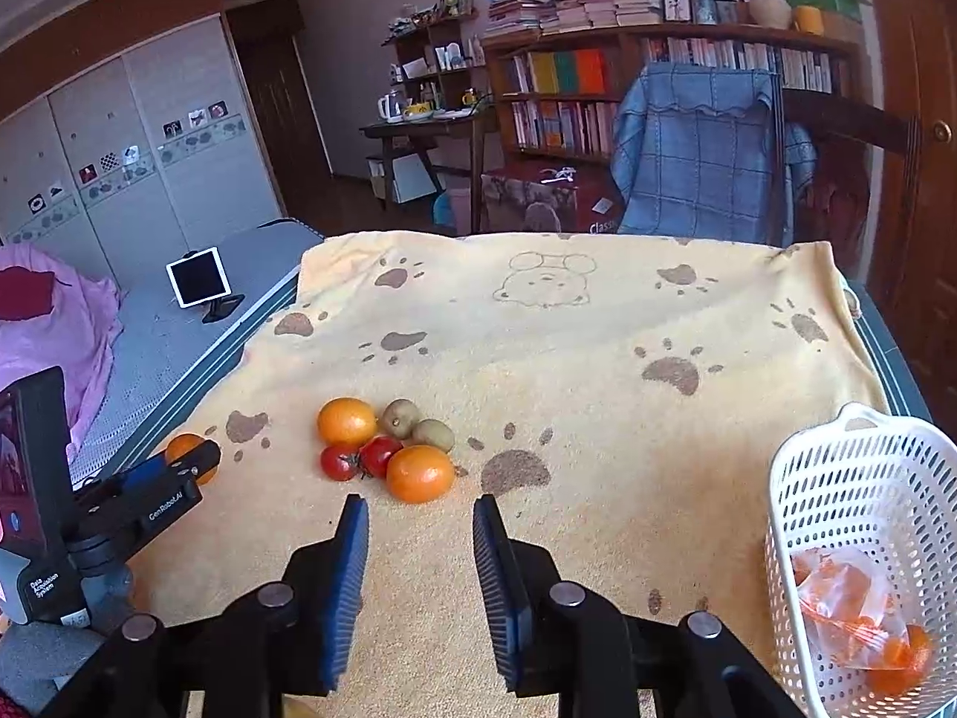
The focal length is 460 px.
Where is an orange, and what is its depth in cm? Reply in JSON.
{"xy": [419, 470], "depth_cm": 27.6}
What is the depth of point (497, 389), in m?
0.342
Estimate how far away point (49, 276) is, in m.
1.596
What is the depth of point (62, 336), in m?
1.304
